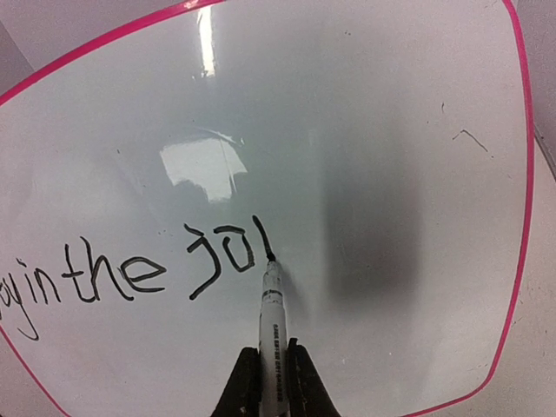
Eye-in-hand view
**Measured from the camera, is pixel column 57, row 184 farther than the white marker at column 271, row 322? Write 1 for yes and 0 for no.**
1

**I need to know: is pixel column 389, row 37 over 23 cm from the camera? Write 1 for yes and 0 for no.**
0

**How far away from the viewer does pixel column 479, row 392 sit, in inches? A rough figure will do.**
7 in

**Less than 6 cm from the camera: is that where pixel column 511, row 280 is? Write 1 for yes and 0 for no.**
0

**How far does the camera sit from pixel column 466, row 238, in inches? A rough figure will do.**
5 in

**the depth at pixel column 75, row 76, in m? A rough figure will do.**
0.12 m

